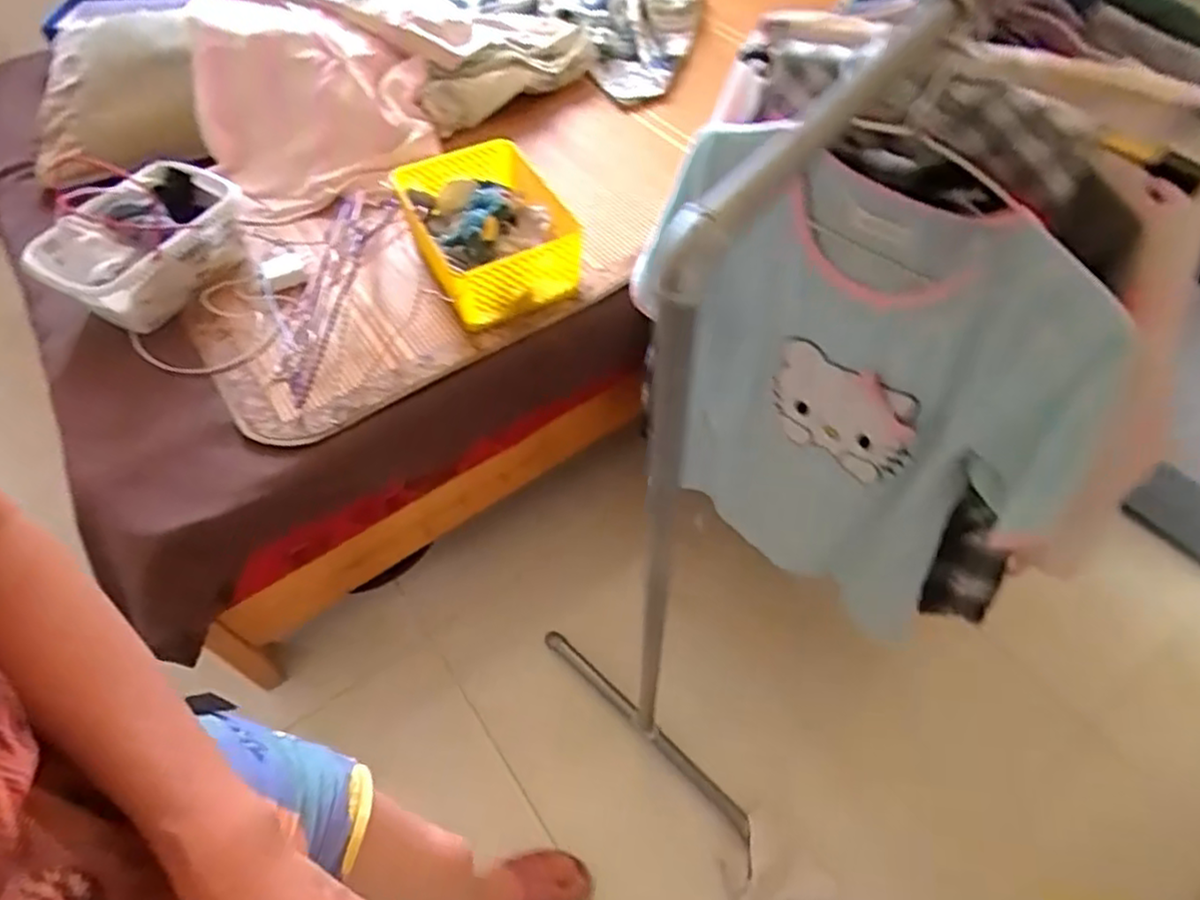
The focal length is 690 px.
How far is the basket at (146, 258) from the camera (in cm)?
104.7
